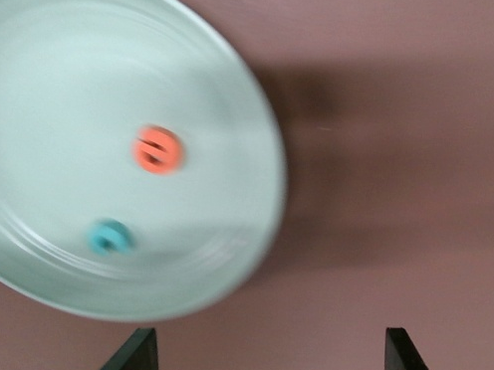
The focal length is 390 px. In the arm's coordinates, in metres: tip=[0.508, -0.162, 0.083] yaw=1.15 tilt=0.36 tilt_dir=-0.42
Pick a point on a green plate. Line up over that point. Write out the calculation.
Green plate: at (245, 107)
Where the gripper would land: (280, 228)
Gap right in the image ≈ -0.014 m
Gap up in the image ≈ 0.080 m
Image right, in the arm's axes = (cos(yaw), sin(yaw)) = (cos(1.15), sin(1.15)) = (0.408, 0.913)
Image up, in the arm's axes = (-sin(yaw), cos(yaw)) = (-0.913, 0.408)
Move = gap right × image right + gap up × image up = -0.014 × (0.408, 0.913) + 0.080 × (-0.913, 0.408) = (-0.079, 0.020) m
Goal = tip + move = (0.508, -0.162) + (-0.079, 0.020) = (0.429, -0.142) m
Length of the move = √((-0.079)² + 0.020²) = 0.081 m
Lined up before the move (within 0.02 m)? 0.081 ≥ 0.02, so no
